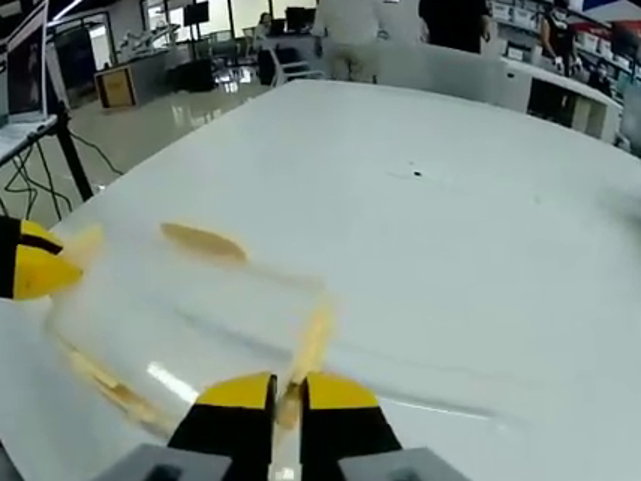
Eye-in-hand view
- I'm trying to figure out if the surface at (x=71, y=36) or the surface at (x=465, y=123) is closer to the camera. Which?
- The surface at (x=465, y=123).
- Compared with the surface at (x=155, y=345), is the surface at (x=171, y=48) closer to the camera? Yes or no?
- No.
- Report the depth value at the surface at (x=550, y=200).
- 0.419 meters.
